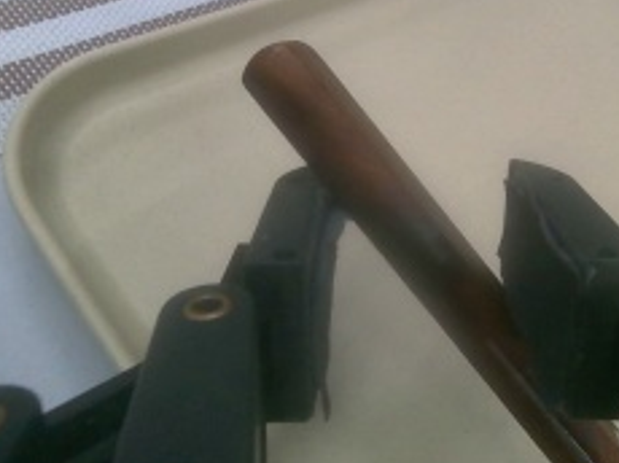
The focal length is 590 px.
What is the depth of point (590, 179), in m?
0.18
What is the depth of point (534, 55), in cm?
21.3
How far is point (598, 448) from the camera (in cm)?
8.8
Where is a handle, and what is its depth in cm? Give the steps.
Pixel: (399, 216)
Opposite edges: (417, 297), (474, 252)
Size in pixels = √((474 − 417)² + (297 − 252)²) = 73 px
Physical size ≈ 1.2 cm
Depth = focal length × physical size / size in pixels = 590 × 1.2 / 73 = 9.7 cm
